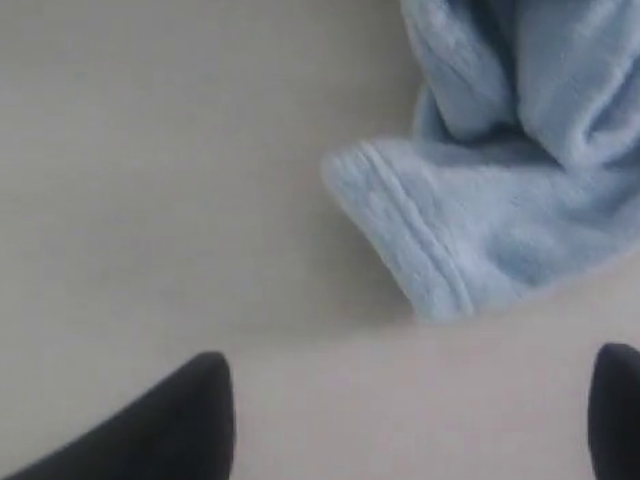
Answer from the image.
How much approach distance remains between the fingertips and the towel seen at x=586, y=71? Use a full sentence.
The forward distance from the fingertips along the tool axis to the towel seen at x=586, y=71 is 17.7 centimetres.
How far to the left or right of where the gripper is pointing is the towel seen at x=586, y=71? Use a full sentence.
The off-center distance of the towel seen at x=586, y=71 from the gripper centerline is 6.8 centimetres right.
